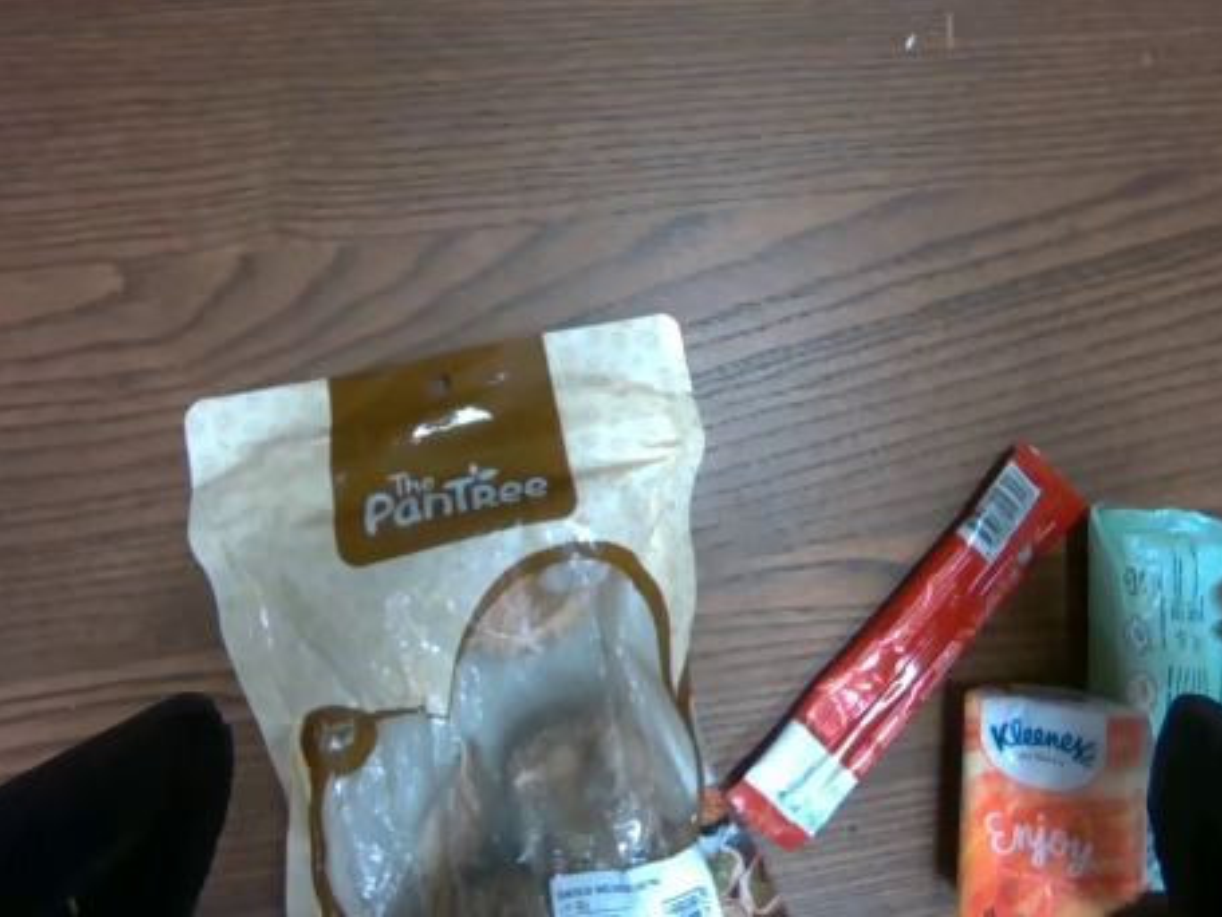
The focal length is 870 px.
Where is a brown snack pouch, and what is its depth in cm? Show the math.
Location: (446, 545)
Edges: (224, 634), (693, 616)
Apparent size = √((693 − 224)² + (634 − 616)²) = 469 px
Actual size ≈ 14.2 cm
Distance from the camera = focal length × actual size ÷ apparent size = 870 × 14.2 ÷ 469 = 26.3 cm
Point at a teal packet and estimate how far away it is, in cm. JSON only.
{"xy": [1167, 553], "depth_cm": 29.9}
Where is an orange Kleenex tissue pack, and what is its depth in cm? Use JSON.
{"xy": [1059, 744], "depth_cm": 26.8}
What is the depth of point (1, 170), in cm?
26.8
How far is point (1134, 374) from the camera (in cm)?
32.1
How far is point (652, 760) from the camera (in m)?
0.262
